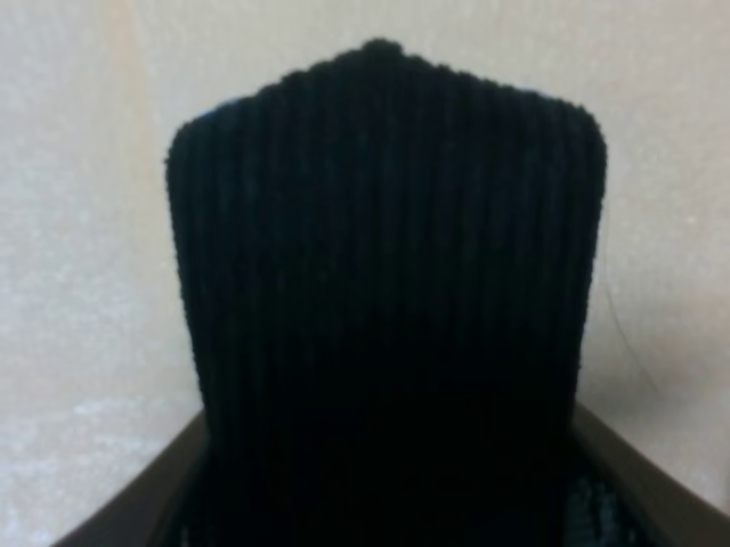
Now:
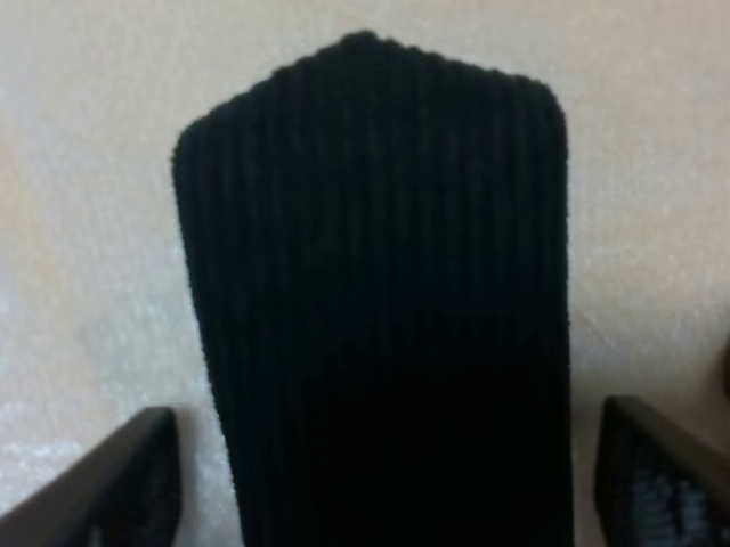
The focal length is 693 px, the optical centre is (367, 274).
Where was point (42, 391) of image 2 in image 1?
[148, 389]
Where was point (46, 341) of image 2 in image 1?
[160, 344]
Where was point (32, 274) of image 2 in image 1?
[158, 282]
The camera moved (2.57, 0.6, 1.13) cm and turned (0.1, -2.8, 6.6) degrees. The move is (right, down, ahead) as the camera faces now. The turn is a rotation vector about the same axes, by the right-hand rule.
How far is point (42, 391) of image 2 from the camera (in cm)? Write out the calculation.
Match in image 1: (148, 389)
Lens distortion: small
With the camera's turn undone = (148, 389) rotated by (-0.1, 2.8, -6.6) degrees = (199, 411)
Disparity in x = 199 - 42 = 157 px
Pixels from centre = 199 - 367 = -168 px
Depth = (focal length · move right - pixels from centre · move ahead) / disparity = (693 · 2.57 - (-168) · 1.13) / 157 = (1781.01 - (-189.84)) / 157 = 1970.85 / 157 = 12.6 cm
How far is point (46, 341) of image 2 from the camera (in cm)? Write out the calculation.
Match in image 1: (160, 344)
Lens distortion: small
With the camera's turn undone = (160, 344) rotated by (-0.1, 2.8, -6.6) degrees = (206, 365)
Disparity in x = 206 - 46 = 160 px
Pixels from centre = 206 - 367 = -161 px
Depth = (focal length · move right - pixels from centre · move ahead) / disparity = (693 · 2.57 - (-161) · 1.13) / 160 = (1781.01 - (-181.93)) / 160 = 1962.94 / 160 = 12.3 cm
